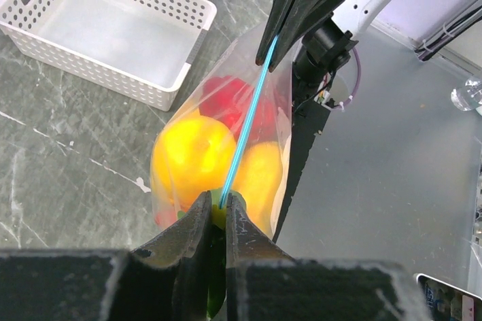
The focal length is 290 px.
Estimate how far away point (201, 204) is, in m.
0.12
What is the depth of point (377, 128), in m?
0.63
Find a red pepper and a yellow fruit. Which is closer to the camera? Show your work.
Red pepper: at (224, 101), depth ≈ 25.7 cm
Yellow fruit: at (194, 146), depth ≈ 22.6 cm
Compare the depths: 22.6 < 25.7
Answer: yellow fruit
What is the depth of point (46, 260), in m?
0.03
